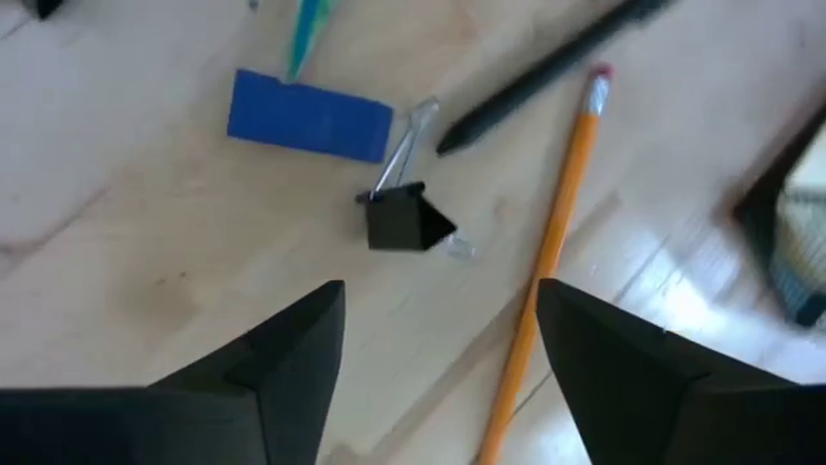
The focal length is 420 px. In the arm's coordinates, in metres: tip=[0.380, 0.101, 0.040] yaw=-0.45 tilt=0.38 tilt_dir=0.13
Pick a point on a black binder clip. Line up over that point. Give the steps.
Black binder clip: pixel (403, 213)
Where the gripper would land: (397, 262)
Offset right in the picture ≈ -0.004 m
Offset up in the picture ≈ 0.020 m
Picture right, in the arm's axes = (cos(yaw), sin(yaw)) = (cos(-0.45), sin(-0.45)) = (0.900, -0.435)
Picture up, in the arm's axes = (-sin(yaw), cos(yaw)) = (0.435, 0.900)
Move = offset right × picture right + offset up × picture up = -0.004 × (0.900, -0.435) + 0.020 × (0.435, 0.900) = (0.005, 0.020) m
New position = tip + move = (0.380, 0.101) + (0.005, 0.020) = (0.385, 0.121) m
Length of the move = √(0.005² + 0.020²) = 0.021 m
Lined up to begin with (within 0.02 m)? 0.021 ≥ 0.02, so no
